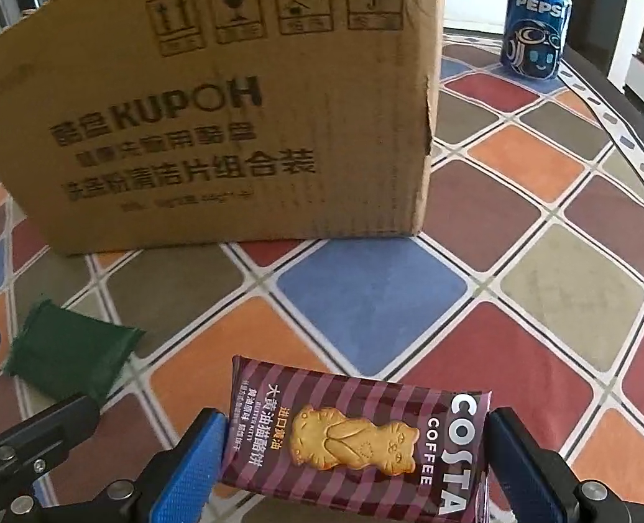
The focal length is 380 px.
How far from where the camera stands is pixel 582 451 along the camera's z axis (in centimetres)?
11.1

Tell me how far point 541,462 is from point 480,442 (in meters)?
0.027

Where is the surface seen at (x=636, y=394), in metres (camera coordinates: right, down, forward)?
(0.139, 0.055, 0.120)

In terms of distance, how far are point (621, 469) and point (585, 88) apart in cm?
38.3

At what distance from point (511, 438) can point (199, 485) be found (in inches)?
3.34

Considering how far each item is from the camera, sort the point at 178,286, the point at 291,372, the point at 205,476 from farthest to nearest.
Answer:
the point at 178,286
the point at 291,372
the point at 205,476

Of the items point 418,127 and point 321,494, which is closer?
point 321,494

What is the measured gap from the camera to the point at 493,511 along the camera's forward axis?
104 millimetres

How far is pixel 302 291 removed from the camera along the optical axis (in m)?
0.177

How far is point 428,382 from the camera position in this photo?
141 millimetres

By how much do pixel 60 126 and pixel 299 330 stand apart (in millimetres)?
146

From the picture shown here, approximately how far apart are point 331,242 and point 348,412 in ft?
0.335

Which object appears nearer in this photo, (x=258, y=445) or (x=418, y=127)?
(x=258, y=445)

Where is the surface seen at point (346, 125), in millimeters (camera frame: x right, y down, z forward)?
(8, -51, 137)

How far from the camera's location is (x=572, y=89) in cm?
30.7

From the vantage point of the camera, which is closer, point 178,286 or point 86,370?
point 86,370

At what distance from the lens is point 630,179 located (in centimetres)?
21.0

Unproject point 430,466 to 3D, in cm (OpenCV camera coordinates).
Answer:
(3.1, 5.8, 9.6)

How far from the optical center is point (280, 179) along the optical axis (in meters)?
0.162

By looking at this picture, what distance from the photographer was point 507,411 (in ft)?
0.315

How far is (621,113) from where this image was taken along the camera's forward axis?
0.889 feet

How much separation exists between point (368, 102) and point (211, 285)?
11.5 cm

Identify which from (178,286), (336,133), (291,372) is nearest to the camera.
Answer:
(291,372)
